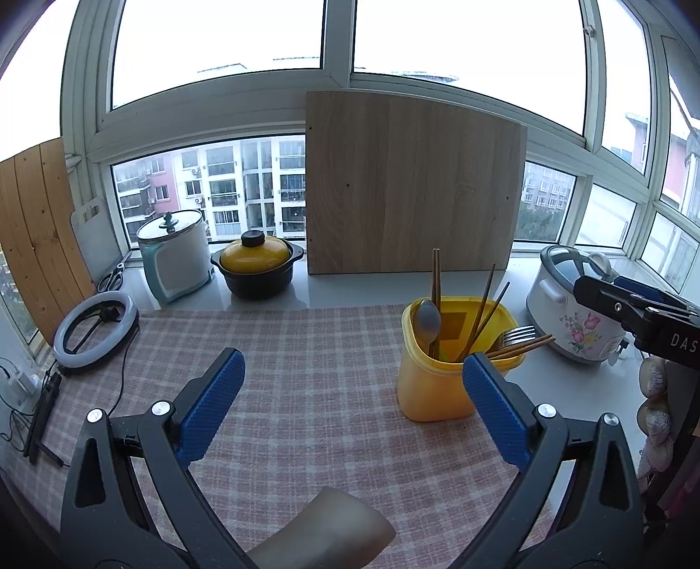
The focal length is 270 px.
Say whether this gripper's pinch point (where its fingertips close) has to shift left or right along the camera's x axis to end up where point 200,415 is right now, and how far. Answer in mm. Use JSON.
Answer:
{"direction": "left", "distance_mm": 46}

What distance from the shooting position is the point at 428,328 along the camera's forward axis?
0.31 meters

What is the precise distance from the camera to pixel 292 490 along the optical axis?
0.23 meters

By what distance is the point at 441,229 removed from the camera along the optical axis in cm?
60.9

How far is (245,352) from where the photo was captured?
412 mm

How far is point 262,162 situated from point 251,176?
4.6cm

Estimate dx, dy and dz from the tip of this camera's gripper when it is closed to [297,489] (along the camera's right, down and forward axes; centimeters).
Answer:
(-6.1, 21.0, 10.4)

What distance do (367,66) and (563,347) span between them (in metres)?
0.74

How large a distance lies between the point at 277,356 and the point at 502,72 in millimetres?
904

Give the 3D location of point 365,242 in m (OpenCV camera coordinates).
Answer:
(0.033, -0.077, 0.603)

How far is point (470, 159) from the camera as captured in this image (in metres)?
0.54

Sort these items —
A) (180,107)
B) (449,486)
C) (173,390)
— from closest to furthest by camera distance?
1. (449,486)
2. (173,390)
3. (180,107)

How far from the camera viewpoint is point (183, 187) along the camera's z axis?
0.60 metres

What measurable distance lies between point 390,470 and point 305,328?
28.1 centimetres

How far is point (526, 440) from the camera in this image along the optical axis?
0.06 m

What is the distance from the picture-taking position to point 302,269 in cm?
63.7

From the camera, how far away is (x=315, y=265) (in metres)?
0.61

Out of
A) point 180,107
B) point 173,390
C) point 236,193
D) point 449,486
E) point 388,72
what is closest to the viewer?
point 449,486

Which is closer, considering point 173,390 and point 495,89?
point 173,390

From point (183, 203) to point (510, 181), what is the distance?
0.87 m

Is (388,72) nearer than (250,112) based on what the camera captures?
No

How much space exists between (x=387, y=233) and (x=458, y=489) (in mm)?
514

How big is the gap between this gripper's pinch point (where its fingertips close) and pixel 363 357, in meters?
0.30

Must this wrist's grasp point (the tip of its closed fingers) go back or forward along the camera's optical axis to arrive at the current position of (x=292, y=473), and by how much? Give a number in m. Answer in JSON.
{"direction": "forward", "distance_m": 0.122}

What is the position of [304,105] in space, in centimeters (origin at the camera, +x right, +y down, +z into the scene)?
(-9.6, -35.8, 47.5)

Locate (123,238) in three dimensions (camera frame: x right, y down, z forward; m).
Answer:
(-0.703, -0.120, 0.608)

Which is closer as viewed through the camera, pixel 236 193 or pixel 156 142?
pixel 156 142
